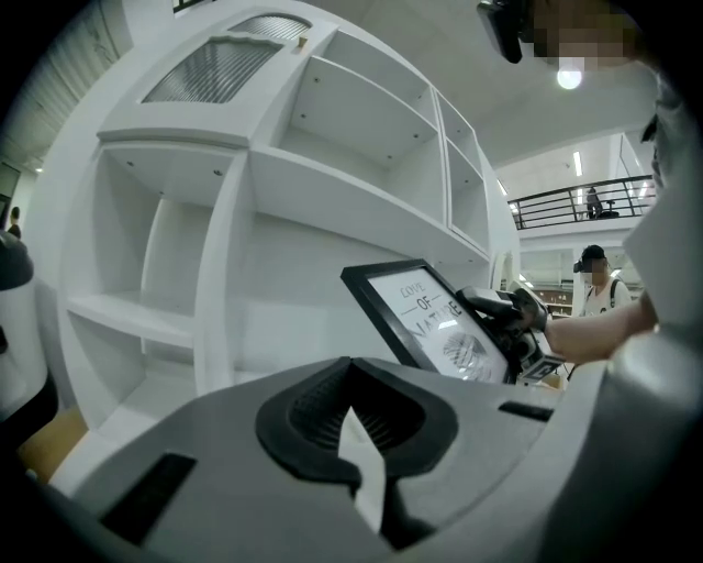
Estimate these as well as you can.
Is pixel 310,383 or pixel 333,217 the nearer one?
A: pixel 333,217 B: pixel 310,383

B

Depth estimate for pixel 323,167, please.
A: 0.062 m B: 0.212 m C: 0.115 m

B

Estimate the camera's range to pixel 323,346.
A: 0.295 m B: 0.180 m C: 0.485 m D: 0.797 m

C

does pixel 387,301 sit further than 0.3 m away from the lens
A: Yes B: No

B

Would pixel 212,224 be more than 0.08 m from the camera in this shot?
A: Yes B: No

A

